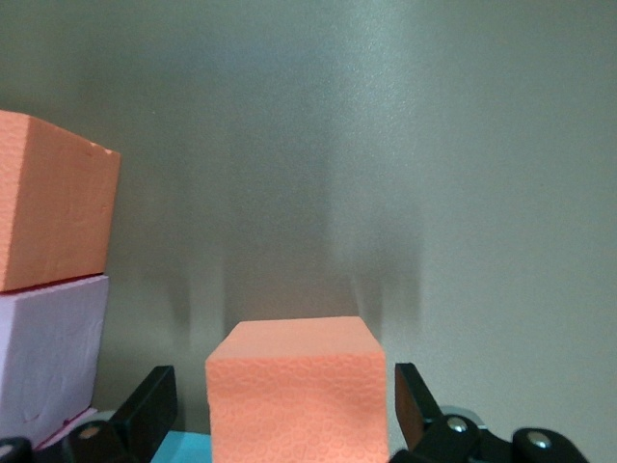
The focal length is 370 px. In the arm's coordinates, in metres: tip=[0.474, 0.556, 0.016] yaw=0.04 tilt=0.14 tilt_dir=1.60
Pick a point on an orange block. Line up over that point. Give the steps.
Orange block: pixel (296, 386)
Going straight down, the gripper lands at: (286, 368)
Error right in the picture ≈ 0.005 m
Error up in the picture ≈ 0.008 m (as if seen from straight overhead; perspective puts the point's pixel below the landing spot)
Picture right, in the arm's axes = (cos(yaw), sin(yaw)) = (cos(0.04), sin(0.04)) = (0.999, 0.040)
Picture up, in the arm's axes = (-sin(yaw), cos(yaw)) = (-0.040, 0.999)
Move = error right * picture right + error up * picture up = 0.005 * (0.999, 0.040) + 0.008 * (-0.040, 0.999) = (0.005, 0.008) m
Goal = tip + move = (0.474, 0.556) + (0.005, 0.008) = (0.479, 0.564) m
Distance to move = sqrt(0.005^2 + 0.008^2) = 0.009 m
Already lined up (within 0.02 m)? 0.009 < 0.02, so yes
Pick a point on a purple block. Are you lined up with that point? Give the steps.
Purple block: pixel (52, 323)
Going straight down, the gripper lands at: (286, 368)
Error right in the picture ≈ -0.089 m
Error up in the picture ≈ 0.025 m
Picture right, in the arm's axes = (cos(yaw), sin(yaw)) = (cos(0.04), sin(0.04)) = (0.999, 0.040)
Picture up, in the arm's axes = (-sin(yaw), cos(yaw)) = (-0.040, 0.999)
Move = error right * picture right + error up * picture up = -0.089 * (0.999, 0.040) + 0.025 * (-0.040, 0.999) = (-0.090, 0.021) m
Goal = tip + move = (0.474, 0.556) + (-0.090, 0.021) = (0.384, 0.577) m
Distance to move = sqrt((-0.090)^2 + 0.021^2) = 0.092 m
Lined up (within 0.02 m)? 0.092 >= 0.02, so no
